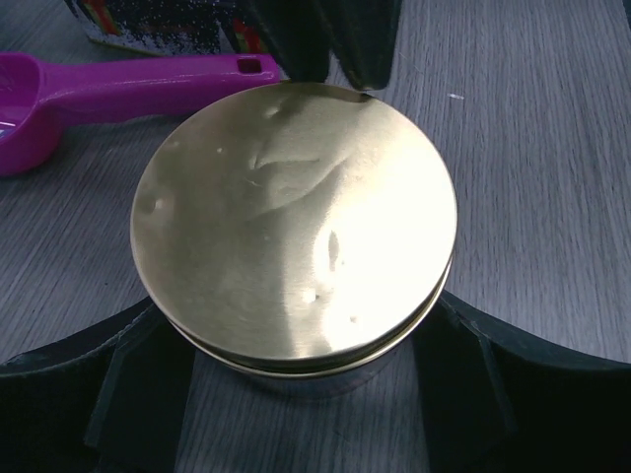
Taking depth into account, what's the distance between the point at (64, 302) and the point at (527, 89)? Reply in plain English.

Going straight from the point at (64, 302) to the point at (527, 89) covers 25.3 centimetres.

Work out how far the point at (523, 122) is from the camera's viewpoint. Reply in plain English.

From where the picture was taken, the point at (523, 122) is about 19.6 centimetres away.

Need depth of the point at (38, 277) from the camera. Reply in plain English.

Relative to the camera, the point at (38, 277) sits at a depth of 17.3 centimetres.

